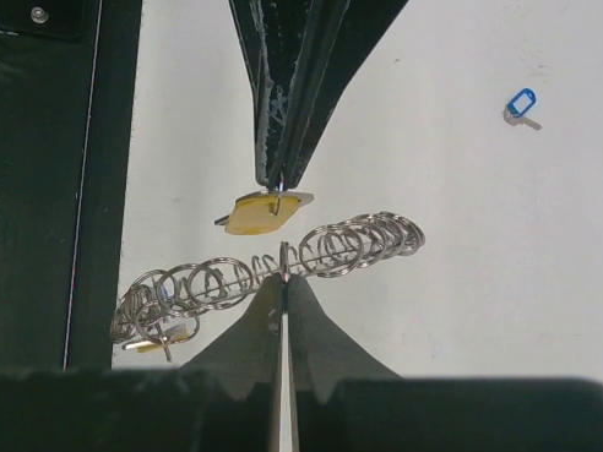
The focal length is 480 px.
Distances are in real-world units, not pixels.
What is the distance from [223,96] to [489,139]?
305 millimetres

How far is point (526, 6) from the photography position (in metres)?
0.61

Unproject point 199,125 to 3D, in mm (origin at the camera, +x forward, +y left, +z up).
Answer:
(447, 96, 94)

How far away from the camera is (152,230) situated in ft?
1.36

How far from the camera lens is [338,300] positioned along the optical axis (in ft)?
1.50

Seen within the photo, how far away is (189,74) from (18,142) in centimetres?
16.2

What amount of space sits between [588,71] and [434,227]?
1.083 feet

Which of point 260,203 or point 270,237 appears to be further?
point 270,237

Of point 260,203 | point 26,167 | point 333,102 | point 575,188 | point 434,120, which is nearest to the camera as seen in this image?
point 333,102

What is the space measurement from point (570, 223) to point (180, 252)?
44.7 centimetres

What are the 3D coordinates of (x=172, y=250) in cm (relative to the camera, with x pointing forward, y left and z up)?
(41.7, 11.4, -2.2)

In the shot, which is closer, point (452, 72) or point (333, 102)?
point (333, 102)

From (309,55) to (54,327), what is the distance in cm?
34.7

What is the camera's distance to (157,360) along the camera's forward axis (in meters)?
0.40

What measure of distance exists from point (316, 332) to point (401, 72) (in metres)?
0.49

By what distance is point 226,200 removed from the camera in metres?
0.44

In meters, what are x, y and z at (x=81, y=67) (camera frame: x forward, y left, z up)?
(0.421, 0.196, 0.141)

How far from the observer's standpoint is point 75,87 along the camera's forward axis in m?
0.42

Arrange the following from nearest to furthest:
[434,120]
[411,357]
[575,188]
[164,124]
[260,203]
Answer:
[260,203] → [164,124] → [411,357] → [434,120] → [575,188]

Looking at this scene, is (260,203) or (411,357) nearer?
(260,203)

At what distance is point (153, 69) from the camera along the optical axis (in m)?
0.45

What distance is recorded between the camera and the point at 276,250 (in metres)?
0.45

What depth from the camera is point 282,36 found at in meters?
0.12
